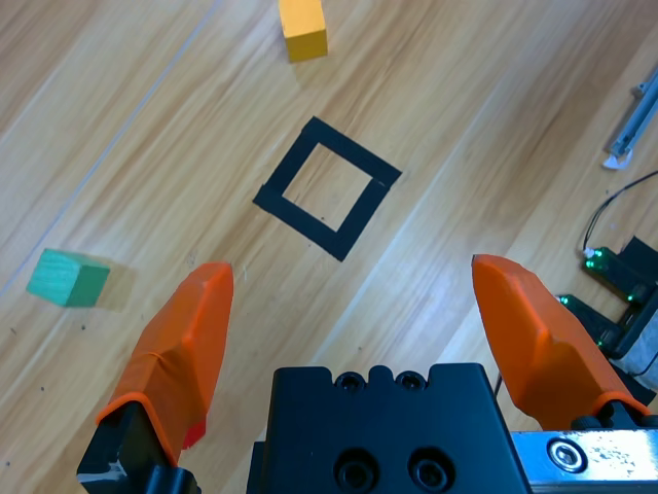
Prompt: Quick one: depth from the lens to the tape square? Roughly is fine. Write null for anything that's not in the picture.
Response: 39 centimeters.

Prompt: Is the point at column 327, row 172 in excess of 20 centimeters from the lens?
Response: Yep.

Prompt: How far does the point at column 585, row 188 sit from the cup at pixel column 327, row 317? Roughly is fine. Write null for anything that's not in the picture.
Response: null

